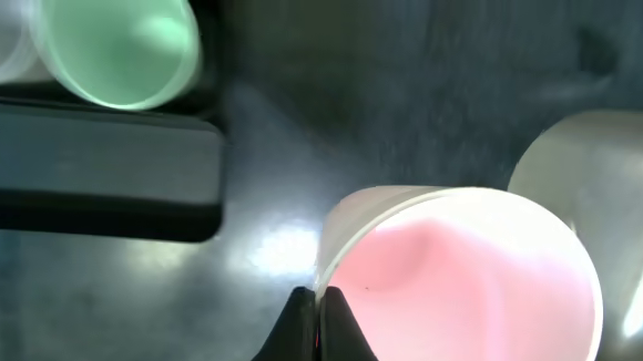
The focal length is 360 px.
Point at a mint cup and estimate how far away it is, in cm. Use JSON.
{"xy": [119, 45], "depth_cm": 24.0}
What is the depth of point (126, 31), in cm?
24.3
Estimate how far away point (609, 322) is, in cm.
36.5
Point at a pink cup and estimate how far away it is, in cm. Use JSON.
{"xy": [461, 270], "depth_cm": 13.1}
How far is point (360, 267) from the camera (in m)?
0.160
